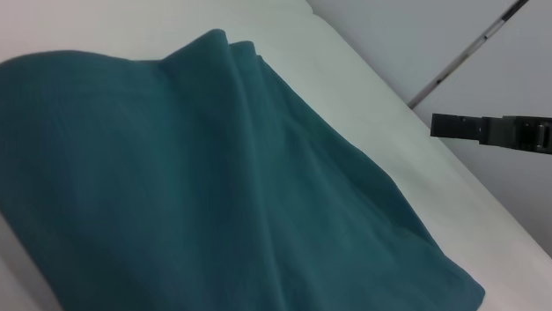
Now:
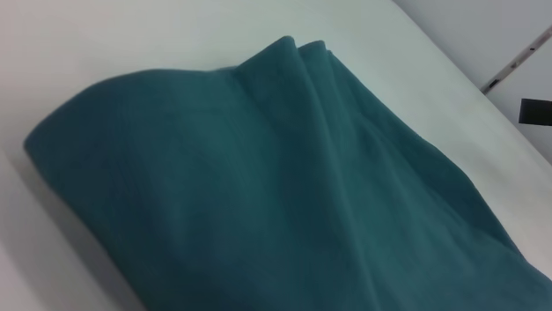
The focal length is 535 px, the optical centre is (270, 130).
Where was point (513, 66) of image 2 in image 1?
[439, 81]
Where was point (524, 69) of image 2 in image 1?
[447, 85]
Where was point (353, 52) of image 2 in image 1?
[286, 64]
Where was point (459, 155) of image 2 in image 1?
[387, 163]
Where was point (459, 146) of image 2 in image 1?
[387, 155]
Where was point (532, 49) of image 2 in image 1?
[454, 67]
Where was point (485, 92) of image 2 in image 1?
[412, 106]
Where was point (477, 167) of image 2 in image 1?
[404, 175]
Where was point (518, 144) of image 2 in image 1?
[443, 155]
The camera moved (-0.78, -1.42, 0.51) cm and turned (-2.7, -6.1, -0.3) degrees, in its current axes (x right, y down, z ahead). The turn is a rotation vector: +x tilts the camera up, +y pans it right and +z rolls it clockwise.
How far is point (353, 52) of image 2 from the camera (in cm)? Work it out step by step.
Same point in image 1: (286, 64)
Lens distortion: small
With the camera's turn undone = (286, 64) rotated by (2.7, 6.1, 0.3) degrees = (344, 38)
Disparity in y = 38 − 52 = -14 px
Pixels from centre = 38 − 130 = -92 px
Depth = (focal length × move down − pixels from centre × move ahead) / disparity = (535 × (-1.42) − (-92) × 0.51) / (-14) = (-759.7 − (-46.92)) / (-14) = -712.78 / (-14) = 50.9 cm
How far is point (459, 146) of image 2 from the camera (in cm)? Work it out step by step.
Same point in image 1: (387, 155)
Lens distortion: small
With the camera's turn undone = (387, 155) rotated by (2.7, 6.1, 0.3) degrees = (448, 131)
Disparity in y = 131 − 146 = -15 px
Pixels from centre = 131 − 130 = 1 px
Depth = (focal length × move down − pixels from centre × move ahead) / disparity = (535 × (-1.42) − 1 × 0.51) / (-15) = (-759.7 − 0.51) / (-15) = -760.21 / (-15) = 50.7 cm
